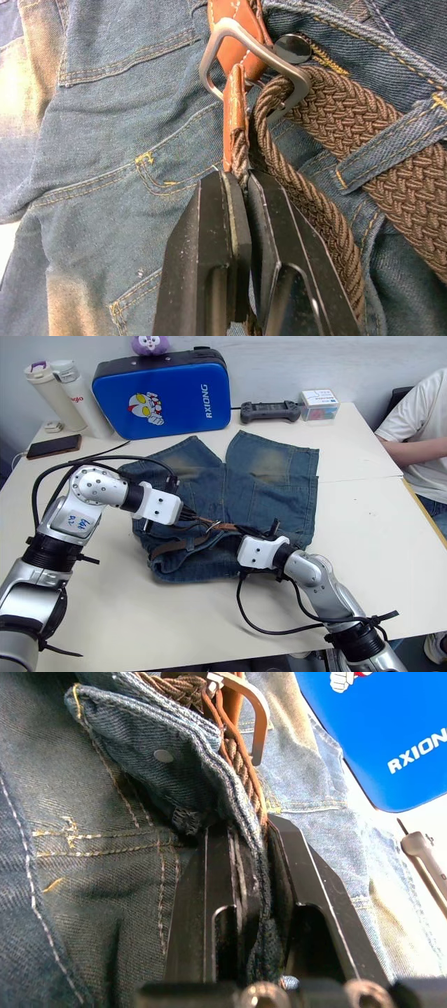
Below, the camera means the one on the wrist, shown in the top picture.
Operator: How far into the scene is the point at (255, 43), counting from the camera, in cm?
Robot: 9.1
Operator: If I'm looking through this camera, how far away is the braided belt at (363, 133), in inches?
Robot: 3.9
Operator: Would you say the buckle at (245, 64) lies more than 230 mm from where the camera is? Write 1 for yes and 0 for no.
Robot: 0
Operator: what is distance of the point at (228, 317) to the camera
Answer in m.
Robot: 0.062
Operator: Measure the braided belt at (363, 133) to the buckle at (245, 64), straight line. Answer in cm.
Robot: 4.9
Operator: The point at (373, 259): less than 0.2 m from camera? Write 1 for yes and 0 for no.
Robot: 1
